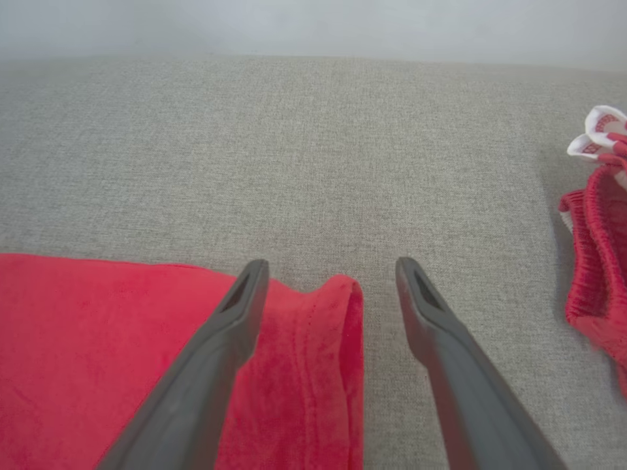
Find the depth of the point at x=16, y=118. Report lengths in cm. Leave out the unit.
=> 23.4
Which sits further from the lens, the point at x=140, y=208 or the point at x=389, y=81?
=> point at x=389, y=81
Which is the more faraway one, the point at x=49, y=17 or the point at x=4, y=408?
=> point at x=49, y=17
Q: distance between the point at x=594, y=149 and the point at x=49, y=17? Report lengths in cm. Leave out the unit.
=> 55.3
